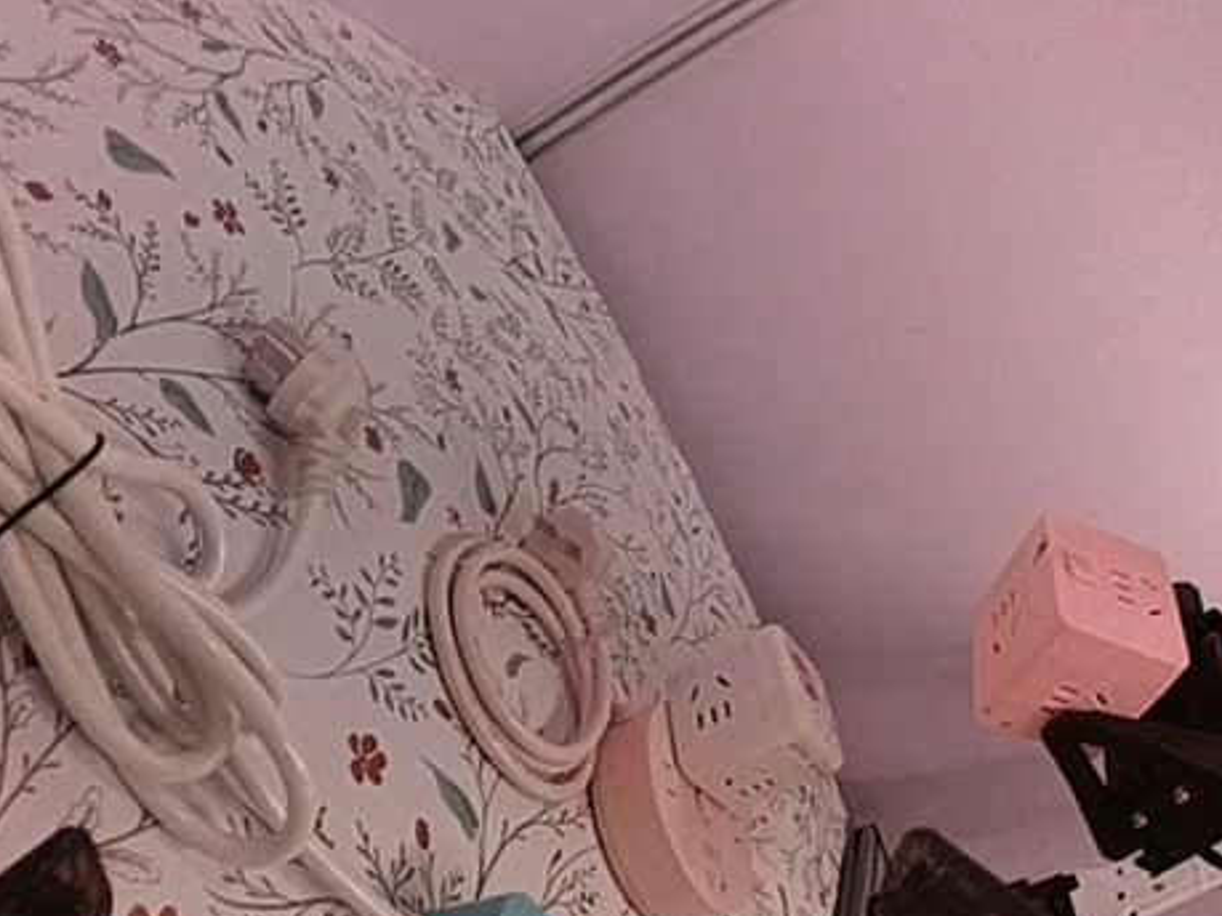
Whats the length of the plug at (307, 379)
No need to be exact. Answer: 42 millimeters end to end.
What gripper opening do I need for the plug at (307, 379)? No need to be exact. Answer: Just about 29 millimeters.
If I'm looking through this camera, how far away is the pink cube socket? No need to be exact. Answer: Close to 245 millimeters.
